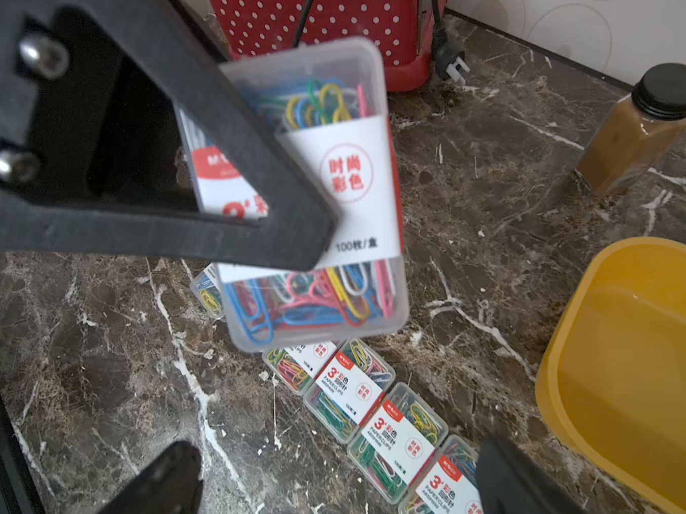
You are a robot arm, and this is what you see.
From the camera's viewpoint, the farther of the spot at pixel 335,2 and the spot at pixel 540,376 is the spot at pixel 335,2.
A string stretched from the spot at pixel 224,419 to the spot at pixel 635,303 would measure 14.9 inches.
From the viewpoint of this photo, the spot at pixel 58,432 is 13.1 inches away.
